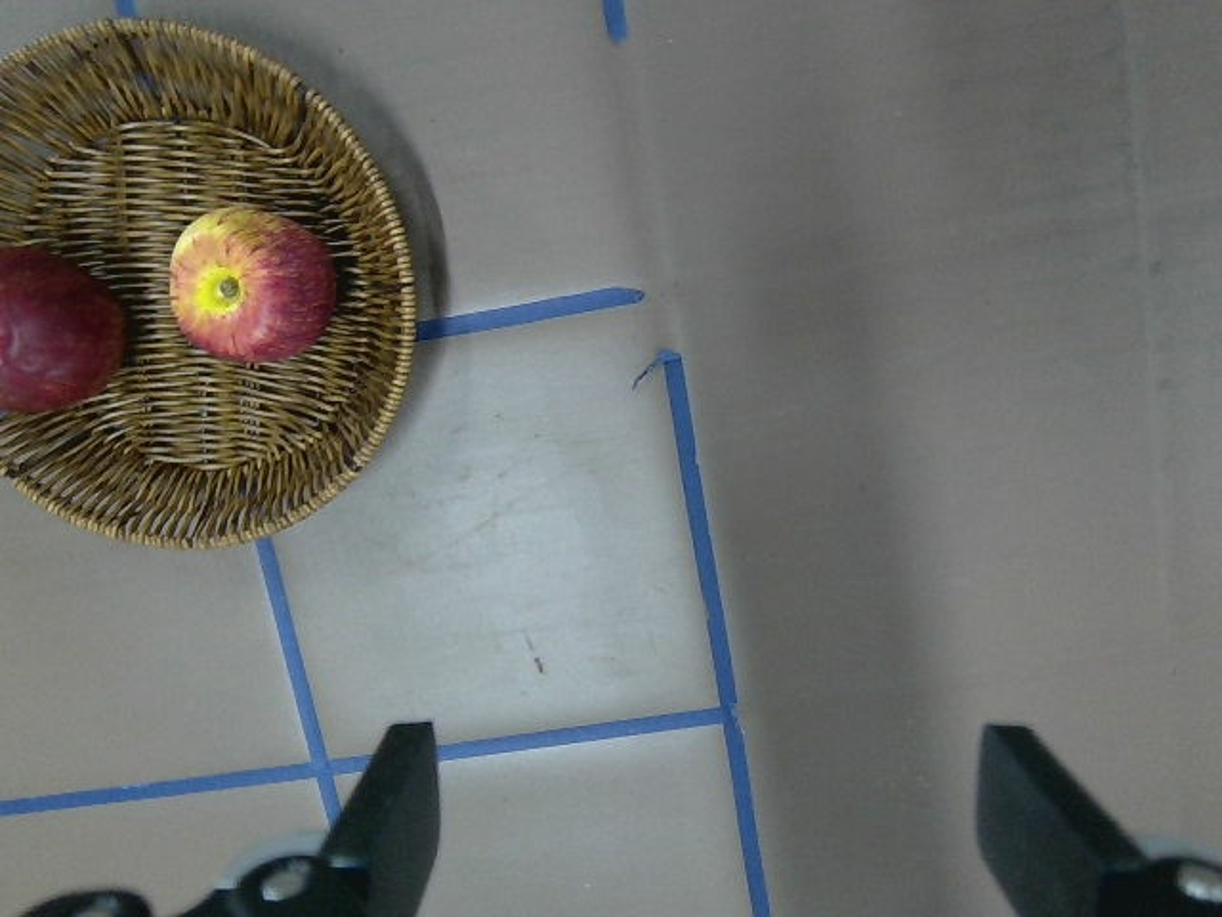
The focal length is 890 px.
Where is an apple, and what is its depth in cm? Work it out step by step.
Location: (252, 276)
Edges: (252, 209), (252, 362)
Apparent size = 362 - 209 = 153 px
Real size ≈ 6.8 cm
Depth = focal length * real size / apparent size = 890 * 6.8 / 153 = 39.6 cm
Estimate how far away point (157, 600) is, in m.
0.50
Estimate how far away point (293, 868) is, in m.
0.10
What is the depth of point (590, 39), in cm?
42.6
